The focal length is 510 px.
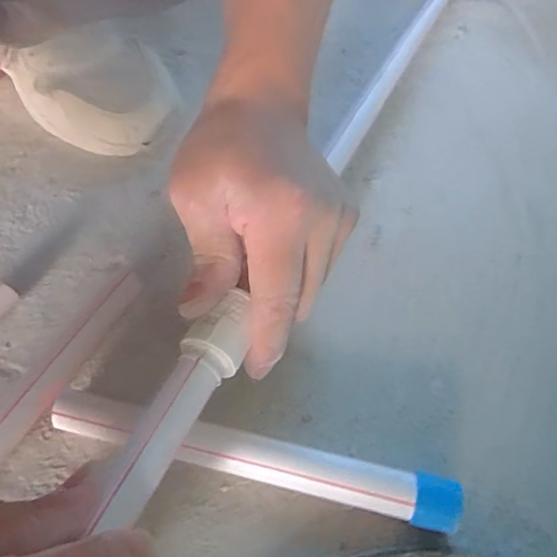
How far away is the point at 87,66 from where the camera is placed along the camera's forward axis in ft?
1.31

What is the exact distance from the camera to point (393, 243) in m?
0.35

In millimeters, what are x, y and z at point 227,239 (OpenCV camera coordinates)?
(-24, -19, 246)

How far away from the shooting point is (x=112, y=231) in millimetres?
359

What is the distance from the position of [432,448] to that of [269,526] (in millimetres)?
91

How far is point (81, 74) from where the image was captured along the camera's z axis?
39.4 cm

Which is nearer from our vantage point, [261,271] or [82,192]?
[261,271]

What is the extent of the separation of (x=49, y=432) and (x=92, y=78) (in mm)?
268

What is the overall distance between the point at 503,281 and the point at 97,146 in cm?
32.2

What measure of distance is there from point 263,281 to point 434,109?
32.7 cm

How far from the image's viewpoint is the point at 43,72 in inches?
15.54

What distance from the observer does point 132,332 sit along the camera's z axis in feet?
1.02

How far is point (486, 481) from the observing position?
0.25 metres

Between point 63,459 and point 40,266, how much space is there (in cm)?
13.6

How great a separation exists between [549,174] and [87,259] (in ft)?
1.18

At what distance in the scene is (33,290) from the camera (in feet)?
1.06

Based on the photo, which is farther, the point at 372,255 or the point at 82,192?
the point at 82,192

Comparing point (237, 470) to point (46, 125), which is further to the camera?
point (46, 125)

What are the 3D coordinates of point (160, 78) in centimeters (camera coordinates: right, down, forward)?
(-9.8, -16.5, 42.5)

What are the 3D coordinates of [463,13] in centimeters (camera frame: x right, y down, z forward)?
(21.6, -31.0, 60.1)

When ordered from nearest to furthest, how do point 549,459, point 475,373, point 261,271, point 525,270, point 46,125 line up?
point 261,271
point 549,459
point 475,373
point 525,270
point 46,125

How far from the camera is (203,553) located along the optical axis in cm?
23.1

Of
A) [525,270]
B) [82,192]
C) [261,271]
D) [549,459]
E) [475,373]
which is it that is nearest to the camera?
[261,271]
